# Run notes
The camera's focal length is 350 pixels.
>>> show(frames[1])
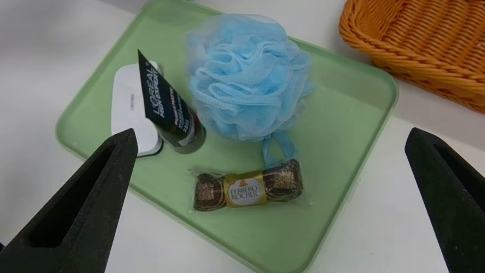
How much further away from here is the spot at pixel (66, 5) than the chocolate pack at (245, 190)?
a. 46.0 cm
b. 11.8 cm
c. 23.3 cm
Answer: c
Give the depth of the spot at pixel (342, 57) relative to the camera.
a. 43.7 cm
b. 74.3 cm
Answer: a
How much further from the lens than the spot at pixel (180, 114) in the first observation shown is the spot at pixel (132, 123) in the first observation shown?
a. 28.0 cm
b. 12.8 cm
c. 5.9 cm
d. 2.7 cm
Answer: c
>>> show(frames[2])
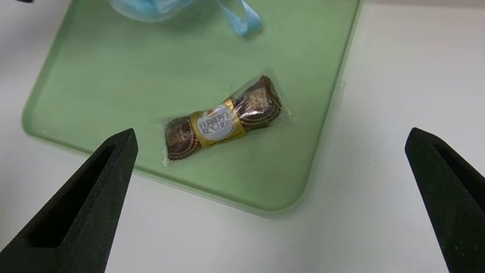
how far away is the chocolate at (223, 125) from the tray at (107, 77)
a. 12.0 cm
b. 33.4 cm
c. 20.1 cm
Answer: c
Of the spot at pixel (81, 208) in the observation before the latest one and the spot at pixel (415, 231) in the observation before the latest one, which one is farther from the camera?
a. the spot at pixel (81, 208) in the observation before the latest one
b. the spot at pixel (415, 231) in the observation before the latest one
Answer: b
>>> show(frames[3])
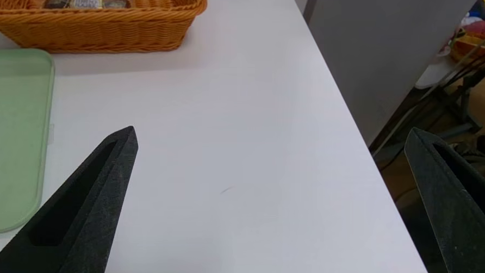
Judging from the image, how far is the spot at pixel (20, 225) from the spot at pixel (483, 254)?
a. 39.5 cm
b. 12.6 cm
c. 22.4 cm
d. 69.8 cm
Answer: a
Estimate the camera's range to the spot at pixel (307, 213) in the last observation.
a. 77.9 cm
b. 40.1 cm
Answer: b
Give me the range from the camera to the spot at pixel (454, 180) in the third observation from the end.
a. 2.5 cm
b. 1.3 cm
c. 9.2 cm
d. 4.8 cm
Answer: c
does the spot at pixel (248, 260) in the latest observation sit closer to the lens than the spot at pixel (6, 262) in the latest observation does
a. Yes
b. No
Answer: b
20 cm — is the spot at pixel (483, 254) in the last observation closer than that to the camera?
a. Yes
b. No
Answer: a
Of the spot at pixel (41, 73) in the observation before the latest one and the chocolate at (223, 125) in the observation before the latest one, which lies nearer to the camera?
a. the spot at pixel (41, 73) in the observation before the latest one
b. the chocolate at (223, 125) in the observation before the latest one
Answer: b
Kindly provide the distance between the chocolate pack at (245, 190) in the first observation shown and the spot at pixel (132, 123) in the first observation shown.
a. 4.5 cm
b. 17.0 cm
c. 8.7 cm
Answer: b
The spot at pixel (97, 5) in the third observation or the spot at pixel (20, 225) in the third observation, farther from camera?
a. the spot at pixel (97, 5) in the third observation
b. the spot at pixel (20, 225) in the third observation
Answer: a
